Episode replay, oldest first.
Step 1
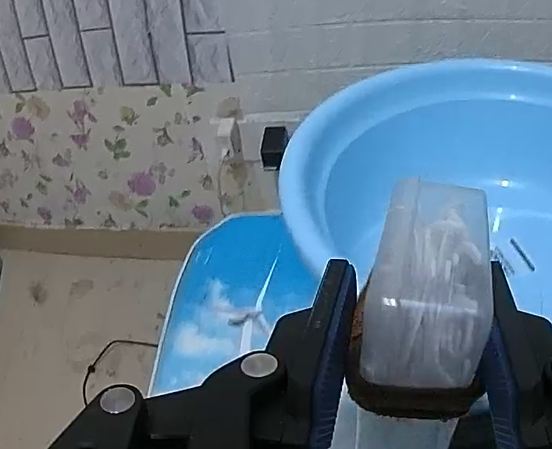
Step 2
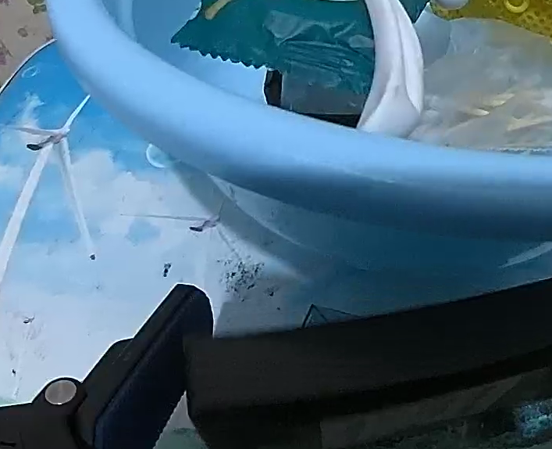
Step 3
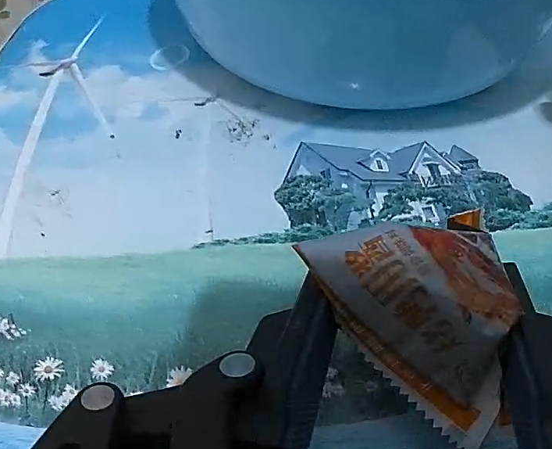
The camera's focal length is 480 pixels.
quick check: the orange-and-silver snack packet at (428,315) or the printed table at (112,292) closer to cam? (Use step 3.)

the orange-and-silver snack packet

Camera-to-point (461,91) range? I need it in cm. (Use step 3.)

17.8 centimeters

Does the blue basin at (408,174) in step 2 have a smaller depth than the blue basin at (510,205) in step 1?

yep

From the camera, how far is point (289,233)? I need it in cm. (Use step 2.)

14.5 centimeters

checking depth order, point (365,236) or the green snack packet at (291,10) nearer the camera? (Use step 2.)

the green snack packet at (291,10)

